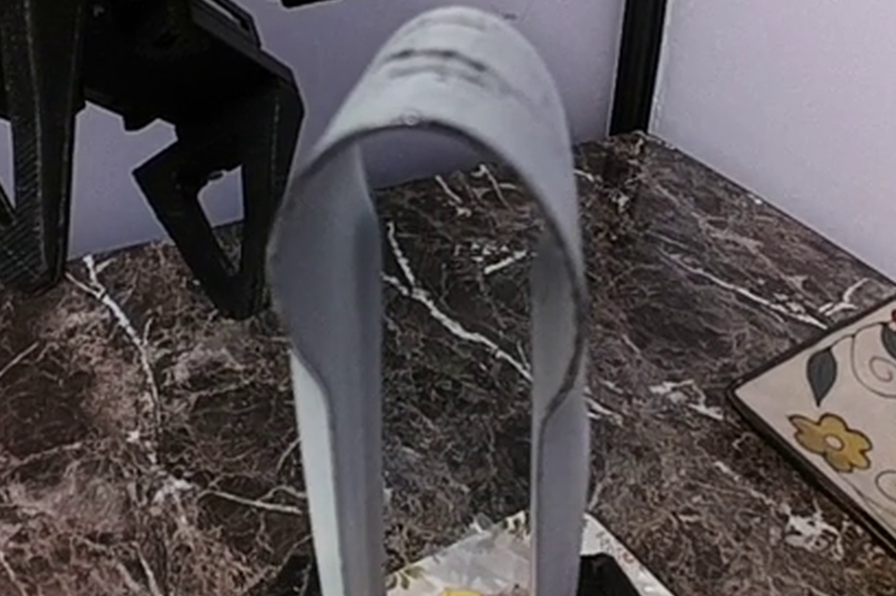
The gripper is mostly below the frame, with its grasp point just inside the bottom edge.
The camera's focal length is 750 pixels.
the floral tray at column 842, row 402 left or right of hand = right
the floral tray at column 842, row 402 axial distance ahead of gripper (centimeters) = 23.0
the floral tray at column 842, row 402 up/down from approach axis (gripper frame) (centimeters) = down: 17.3
